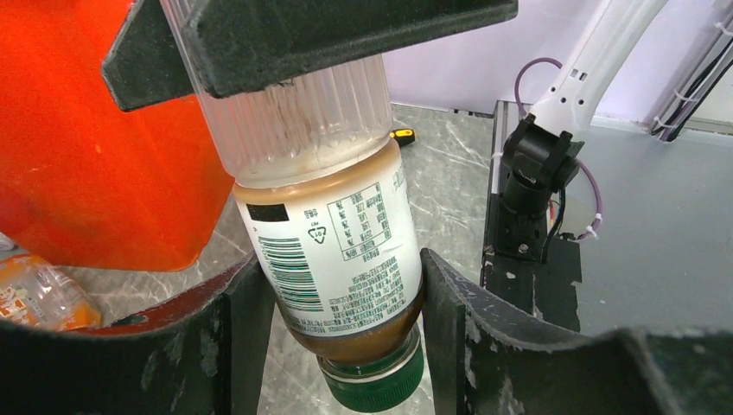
please estimate depth for the spot at pixel (343,67)
Tell me briefly.
9.3 cm, roughly.
please estimate depth for the spot at pixel (213,200)
Tell me briefly.
54.3 cm, roughly.
please estimate depth for the spot at pixel (101,203)
Tell me briefly.
38.8 cm, roughly.
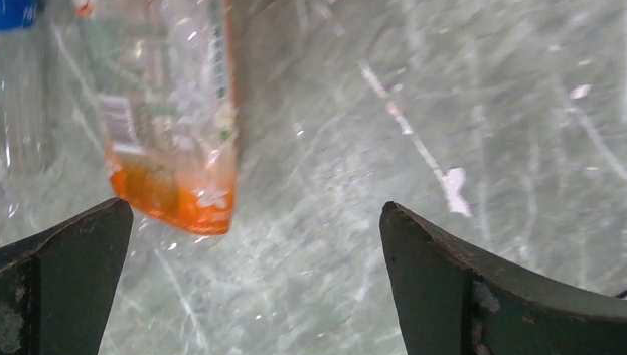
please estimate depth for the spot at pixel (90,215)
Tell me briefly.
11.7 cm, roughly.
please estimate depth for the spot at pixel (179,329)
Tell me briefly.
29.8 cm, roughly.
please estimate depth for the spot at pixel (464,237)
Tell me briefly.
27.6 cm, roughly.
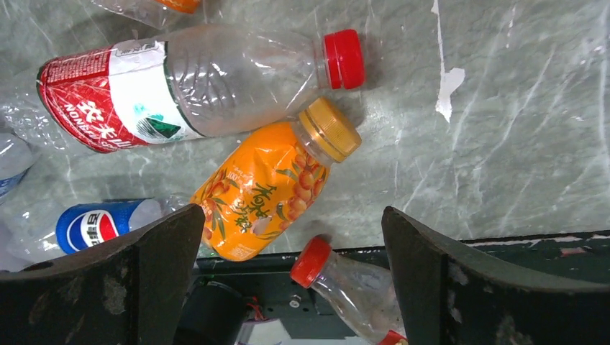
please estimate depth for the spot at pixel (85,200)
Tell me briefly.
32.2 cm, roughly.
please estimate depth for the spot at pixel (523,257)
Tell me briefly.
24.0 cm, roughly.
please estimate depth for the spot at pixel (306,258)
Tell me briefly.
25.0 cm, roughly.
